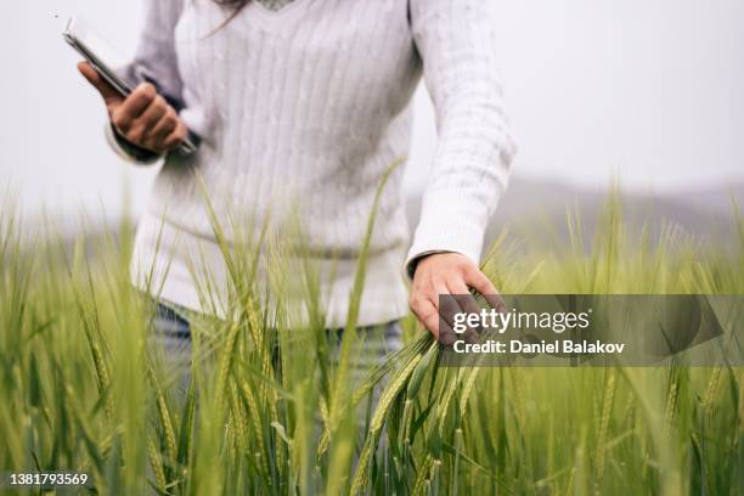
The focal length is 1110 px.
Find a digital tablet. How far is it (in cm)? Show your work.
Position in the image: (107, 63)
Edge pixels: (67, 22), (192, 152)
Apparent span = sqrt((192 - 67)**2 + (152 - 22)**2) = 180 px
True span ~ 22.0 cm
Depth = focal length * true span / apparent span = 1110 * 22.0 / 180 = 135.7 cm
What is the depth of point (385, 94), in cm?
140.0
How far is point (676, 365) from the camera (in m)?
1.02
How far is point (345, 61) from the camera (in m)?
1.40
